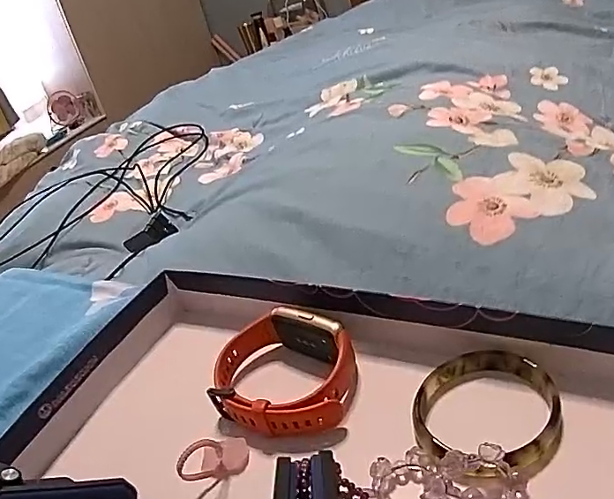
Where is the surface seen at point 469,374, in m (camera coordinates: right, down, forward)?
(0.072, 0.053, 0.226)

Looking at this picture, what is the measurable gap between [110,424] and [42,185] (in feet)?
3.009

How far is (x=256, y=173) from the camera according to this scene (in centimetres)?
61.6

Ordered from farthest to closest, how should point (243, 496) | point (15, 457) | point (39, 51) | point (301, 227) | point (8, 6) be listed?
point (39, 51) > point (8, 6) > point (301, 227) > point (15, 457) > point (243, 496)

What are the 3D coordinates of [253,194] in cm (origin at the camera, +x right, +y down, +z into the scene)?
(-5.5, -5.8, 56.5)

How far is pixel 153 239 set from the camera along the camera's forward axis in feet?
2.182

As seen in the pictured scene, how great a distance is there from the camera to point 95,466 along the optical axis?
0.783 feet

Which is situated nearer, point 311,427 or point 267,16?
point 311,427

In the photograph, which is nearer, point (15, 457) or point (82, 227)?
point (15, 457)

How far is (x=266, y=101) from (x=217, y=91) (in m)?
0.230

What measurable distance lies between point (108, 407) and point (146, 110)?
3.467 ft

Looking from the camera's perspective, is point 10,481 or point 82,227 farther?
point 82,227

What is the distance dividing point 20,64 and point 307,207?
7.905ft

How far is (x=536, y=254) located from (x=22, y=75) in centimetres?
262.0

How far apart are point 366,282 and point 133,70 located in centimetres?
239.2

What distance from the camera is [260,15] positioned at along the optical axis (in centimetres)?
245.7

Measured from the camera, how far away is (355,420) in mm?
224

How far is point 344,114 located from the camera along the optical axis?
677 mm

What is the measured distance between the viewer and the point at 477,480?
0.181 meters

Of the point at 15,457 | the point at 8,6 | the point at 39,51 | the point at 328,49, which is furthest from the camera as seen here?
the point at 39,51

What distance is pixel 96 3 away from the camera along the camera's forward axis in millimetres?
2230

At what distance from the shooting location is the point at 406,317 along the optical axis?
0.796 feet

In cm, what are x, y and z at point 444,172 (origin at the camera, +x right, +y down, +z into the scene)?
(12.6, -7.3, 48.9)
